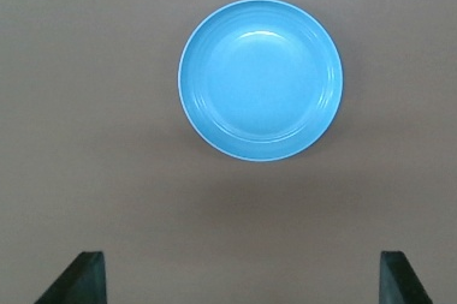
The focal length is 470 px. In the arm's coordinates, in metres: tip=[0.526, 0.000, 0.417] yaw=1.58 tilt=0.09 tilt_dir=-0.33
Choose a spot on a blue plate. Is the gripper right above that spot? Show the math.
Blue plate: at (260, 69)
Spot straight below the gripper: (274, 78)
Error right in the picture ≈ -0.017 m
Error up in the picture ≈ 0.012 m
Picture right, in the arm's axes = (cos(yaw), sin(yaw)) = (cos(1.58), sin(1.58)) = (-0.009, 1.000)
Picture up, in the arm's axes = (-sin(yaw), cos(yaw)) = (-1.000, -0.009)
Move = error right × picture right + error up × picture up = -0.017 × (-0.009, 1.000) + 0.012 × (-1.000, -0.009) = (-0.012, -0.017) m
Target = tip + move = (0.526, 0.000) + (-0.012, -0.017) = (0.514, -0.017) m
Distance to move = √((-0.012)² + (-0.017)²) = 0.021 m
Lined up (within 0.02 m)? 0.021 ≥ 0.02, so no
